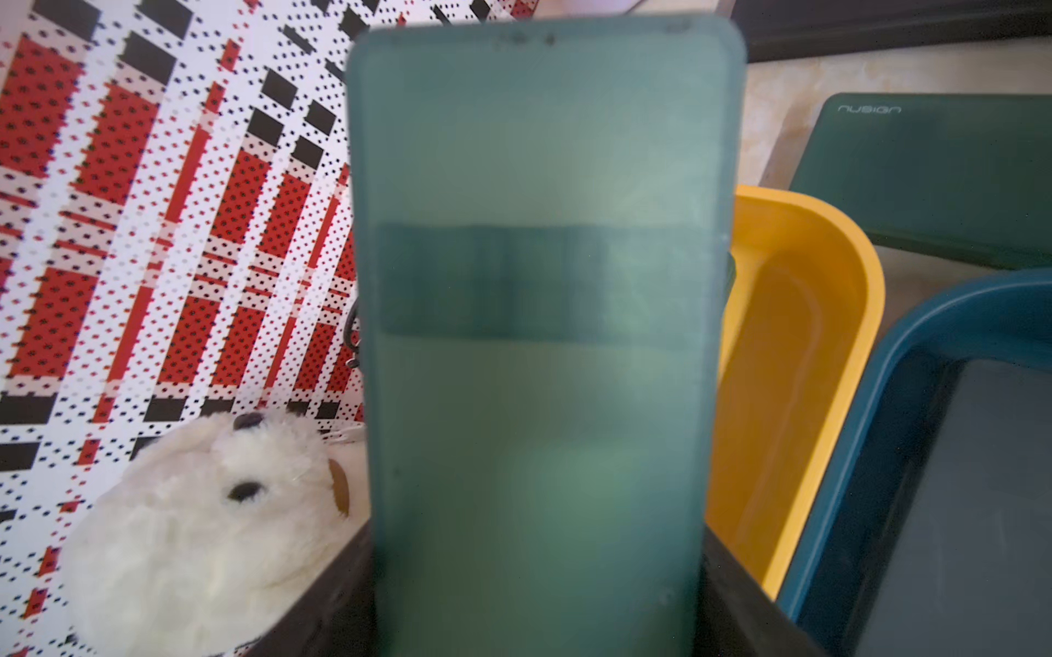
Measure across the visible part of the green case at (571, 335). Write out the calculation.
Physical size: about 6.8 cm
Opposite edges: (361, 335), (720, 335)
Size in the image = 720 - 361 = 359 px
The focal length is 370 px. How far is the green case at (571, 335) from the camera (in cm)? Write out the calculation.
Depth = focal length * physical size / size in the image = 370 * 6.8 / 359 = 7.0 cm
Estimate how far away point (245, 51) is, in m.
0.273
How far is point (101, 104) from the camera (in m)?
0.228
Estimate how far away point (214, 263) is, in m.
0.294
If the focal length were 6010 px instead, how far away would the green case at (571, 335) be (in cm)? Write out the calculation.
Depth = focal length * physical size / size in the image = 6010 * 6.8 / 359 = 113.8 cm
